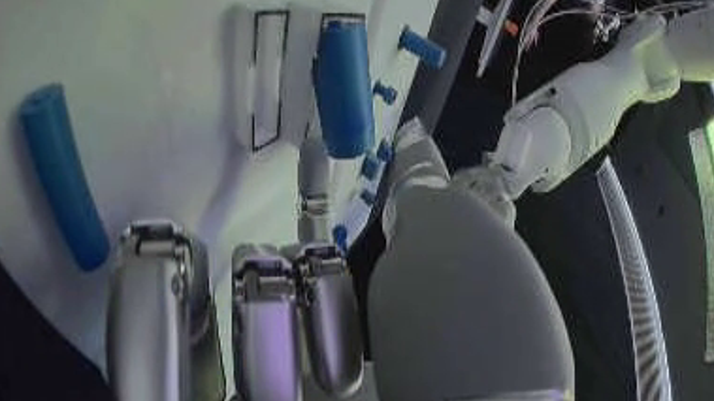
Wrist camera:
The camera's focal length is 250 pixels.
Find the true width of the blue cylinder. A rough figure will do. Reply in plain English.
About 3cm across.
